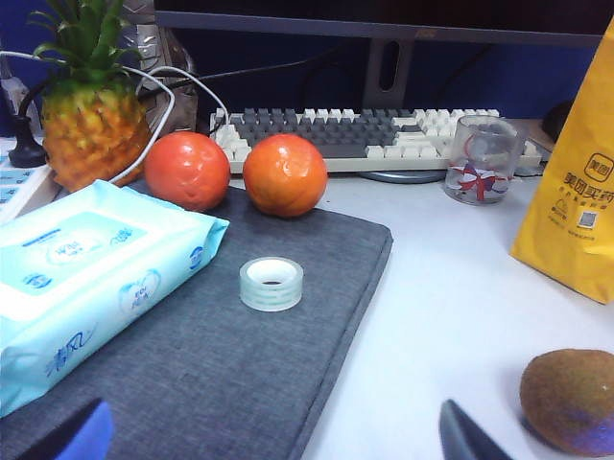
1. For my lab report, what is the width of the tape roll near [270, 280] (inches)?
1.7 inches
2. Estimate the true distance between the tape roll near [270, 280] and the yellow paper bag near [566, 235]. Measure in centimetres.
25.5 centimetres
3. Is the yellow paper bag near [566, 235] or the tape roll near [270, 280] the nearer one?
the tape roll
